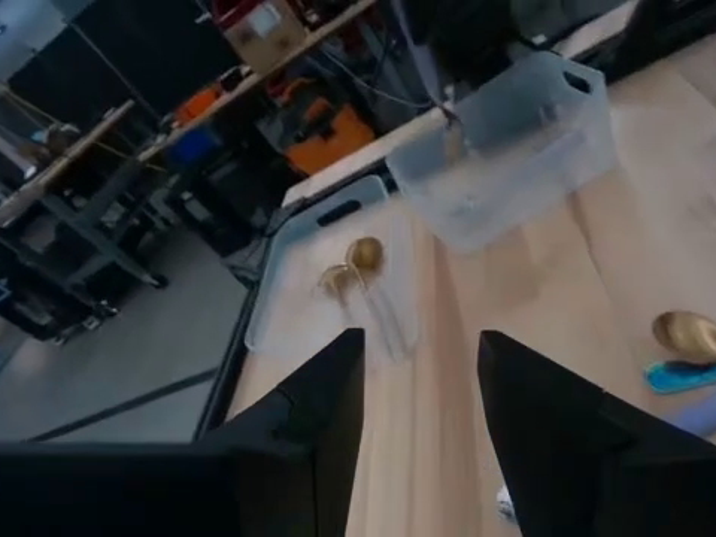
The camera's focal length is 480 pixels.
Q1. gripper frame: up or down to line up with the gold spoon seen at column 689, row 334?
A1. down

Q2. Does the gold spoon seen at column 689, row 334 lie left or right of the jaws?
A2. right

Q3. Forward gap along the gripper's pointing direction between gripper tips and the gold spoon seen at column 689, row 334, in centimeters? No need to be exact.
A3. 16

